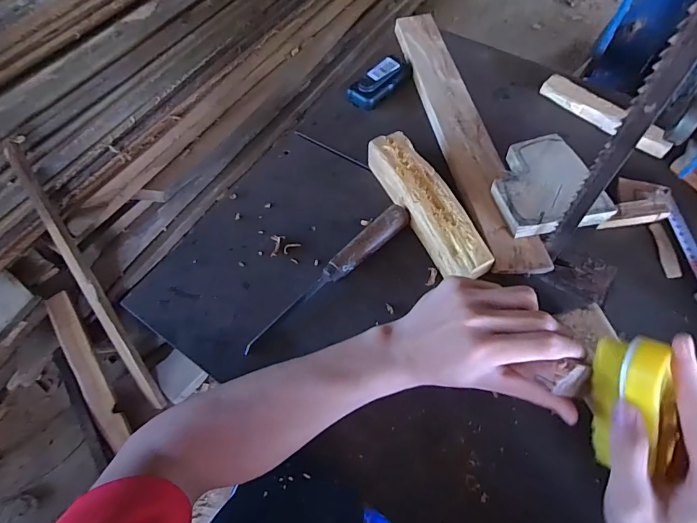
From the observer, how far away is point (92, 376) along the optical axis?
3.401 ft

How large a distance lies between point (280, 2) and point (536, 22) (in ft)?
3.776

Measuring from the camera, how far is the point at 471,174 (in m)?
0.495

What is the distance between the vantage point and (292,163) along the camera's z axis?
21.48 inches

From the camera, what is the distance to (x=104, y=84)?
3.651 ft

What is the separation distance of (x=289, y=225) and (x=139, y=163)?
0.885 metres

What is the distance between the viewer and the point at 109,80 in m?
1.121

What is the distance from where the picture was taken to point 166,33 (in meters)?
1.168

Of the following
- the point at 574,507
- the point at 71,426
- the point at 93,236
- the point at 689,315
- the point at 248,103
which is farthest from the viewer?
the point at 248,103

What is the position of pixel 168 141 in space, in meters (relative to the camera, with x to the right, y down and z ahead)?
(-0.543, -0.363, 1.199)

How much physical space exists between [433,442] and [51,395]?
1.169 meters

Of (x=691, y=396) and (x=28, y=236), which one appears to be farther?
(x=28, y=236)

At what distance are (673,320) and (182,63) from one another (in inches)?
52.63

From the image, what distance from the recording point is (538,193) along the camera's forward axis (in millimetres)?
448

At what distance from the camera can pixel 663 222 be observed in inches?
18.35

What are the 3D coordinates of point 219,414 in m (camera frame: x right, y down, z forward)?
(-0.106, 0.125, 0.326)

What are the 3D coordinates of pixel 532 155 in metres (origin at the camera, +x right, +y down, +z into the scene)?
(0.219, -0.126, 0.472)

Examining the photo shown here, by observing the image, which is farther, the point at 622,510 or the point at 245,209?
the point at 245,209

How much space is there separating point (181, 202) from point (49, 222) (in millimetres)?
339

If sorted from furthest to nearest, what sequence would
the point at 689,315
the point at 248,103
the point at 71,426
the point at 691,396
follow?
the point at 248,103 > the point at 71,426 > the point at 689,315 > the point at 691,396

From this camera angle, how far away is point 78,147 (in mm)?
1070

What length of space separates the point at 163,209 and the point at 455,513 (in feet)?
3.752

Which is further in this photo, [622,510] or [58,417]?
[58,417]
